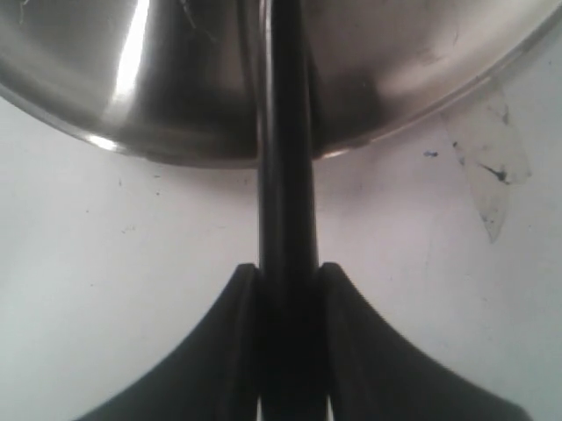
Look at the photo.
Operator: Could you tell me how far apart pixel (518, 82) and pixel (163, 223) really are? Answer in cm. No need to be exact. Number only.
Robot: 13
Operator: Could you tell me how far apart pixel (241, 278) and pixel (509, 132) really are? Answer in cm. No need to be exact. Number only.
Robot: 10
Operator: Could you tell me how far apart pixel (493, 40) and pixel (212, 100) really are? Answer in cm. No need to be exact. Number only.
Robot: 9
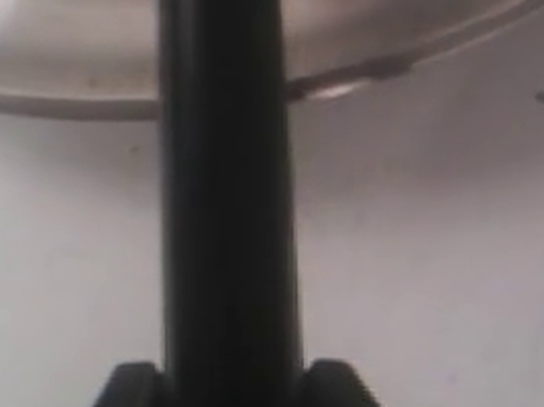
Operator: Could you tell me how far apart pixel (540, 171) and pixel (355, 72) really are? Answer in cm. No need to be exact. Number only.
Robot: 3
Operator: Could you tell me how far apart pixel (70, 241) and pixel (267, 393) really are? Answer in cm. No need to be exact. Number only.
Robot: 7
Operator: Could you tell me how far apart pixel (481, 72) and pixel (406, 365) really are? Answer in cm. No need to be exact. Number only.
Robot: 5
